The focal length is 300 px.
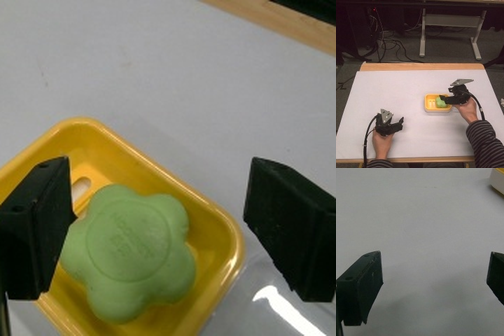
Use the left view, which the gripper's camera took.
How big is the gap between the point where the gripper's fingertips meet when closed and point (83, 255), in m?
0.05

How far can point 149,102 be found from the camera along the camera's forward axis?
242 millimetres

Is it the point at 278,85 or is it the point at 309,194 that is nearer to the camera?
the point at 309,194

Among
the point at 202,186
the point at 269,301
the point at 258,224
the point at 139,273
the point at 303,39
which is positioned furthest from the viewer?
the point at 303,39

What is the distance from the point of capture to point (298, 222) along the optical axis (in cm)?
8.2

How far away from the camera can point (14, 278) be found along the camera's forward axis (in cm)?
6.8

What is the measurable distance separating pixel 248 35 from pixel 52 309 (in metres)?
0.28

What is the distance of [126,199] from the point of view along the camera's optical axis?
148mm

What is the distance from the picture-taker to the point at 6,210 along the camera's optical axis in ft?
0.22

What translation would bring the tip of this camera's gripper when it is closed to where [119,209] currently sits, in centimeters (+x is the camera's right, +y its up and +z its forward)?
(-1.9, -1.1, 3.1)

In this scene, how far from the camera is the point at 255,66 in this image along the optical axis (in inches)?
10.77

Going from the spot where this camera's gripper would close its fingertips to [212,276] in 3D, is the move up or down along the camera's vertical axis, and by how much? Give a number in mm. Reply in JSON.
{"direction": "down", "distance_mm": 42}

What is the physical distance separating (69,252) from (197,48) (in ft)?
0.72

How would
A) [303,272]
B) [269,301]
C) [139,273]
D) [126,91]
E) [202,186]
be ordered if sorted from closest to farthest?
[303,272], [139,273], [269,301], [202,186], [126,91]

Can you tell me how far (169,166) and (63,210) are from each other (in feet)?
0.42

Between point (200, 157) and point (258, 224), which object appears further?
point (200, 157)

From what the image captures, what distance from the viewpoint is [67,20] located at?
291mm

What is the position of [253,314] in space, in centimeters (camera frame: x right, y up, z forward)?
(4.5, -7.8, 16.7)

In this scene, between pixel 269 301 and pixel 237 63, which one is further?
pixel 237 63

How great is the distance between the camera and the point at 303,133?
0.24m

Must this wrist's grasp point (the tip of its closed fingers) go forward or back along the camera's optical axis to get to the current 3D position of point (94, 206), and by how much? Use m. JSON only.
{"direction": "forward", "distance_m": 0.033}

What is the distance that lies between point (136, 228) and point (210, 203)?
0.04 m

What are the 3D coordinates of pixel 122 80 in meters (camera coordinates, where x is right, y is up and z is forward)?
(-0.039, 0.074, 0.253)

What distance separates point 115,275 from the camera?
0.13 metres

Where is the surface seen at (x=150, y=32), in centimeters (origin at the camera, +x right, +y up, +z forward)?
(-1.7, 12.8, 28.8)

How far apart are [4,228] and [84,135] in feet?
0.42

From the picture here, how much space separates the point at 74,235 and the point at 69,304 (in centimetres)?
3.5
